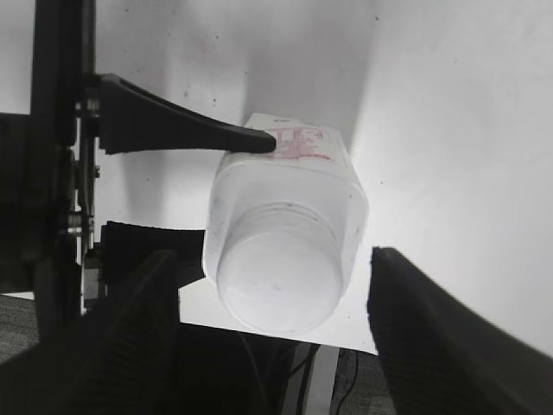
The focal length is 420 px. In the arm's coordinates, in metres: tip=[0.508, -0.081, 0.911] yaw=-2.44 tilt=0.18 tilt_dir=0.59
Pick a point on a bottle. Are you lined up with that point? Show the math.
Bottle: at (289, 207)
Going straight down, the gripper lands at: (279, 262)
Offset right in the picture ≈ 0.001 m
Offset up in the picture ≈ 0.011 m
Picture right, in the arm's axes = (cos(yaw), sin(yaw)) = (cos(-2.44), sin(-2.44)) = (-0.764, -0.645)
Picture up, in the arm's axes = (-sin(yaw), cos(yaw)) = (0.645, -0.764)
Move = offset right × picture right + offset up × picture up = 0.001 × (-0.764, -0.645) + 0.011 × (0.645, -0.764) = (0.006, -0.009) m
Target = tip + move = (0.508, -0.081) + (0.006, -0.009) = (0.514, -0.090) m
Distance to move = √(0.006² + (-0.009)²) = 0.011 m
Lined up (within 0.02 m)? 0.011 < 0.02, so yes
